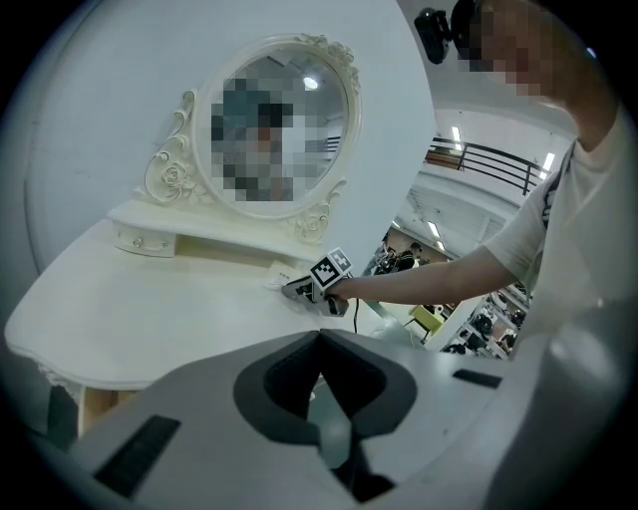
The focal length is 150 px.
I'd like to know which is nearer the camera: the spot at (221, 312) or the spot at (238, 220).
the spot at (221, 312)
I'd like to know which is nearer the camera: the spot at (217, 191) or the spot at (418, 279).
the spot at (418, 279)
I'd like to know which is nearer the camera: the spot at (254, 258) or the spot at (300, 282).
the spot at (300, 282)
Is the separation between the spot at (449, 234) and the camera under 200 cm?
no
what's the real distance the spot at (238, 220) to the spot at (254, 258)
14.7 cm
How far apart are the spot at (418, 279) and the spot at (449, 234) in real space, point to point?
505.5 cm
I'd like to know the distance between the spot at (217, 191) and the spot at (300, 282).
35.8 cm
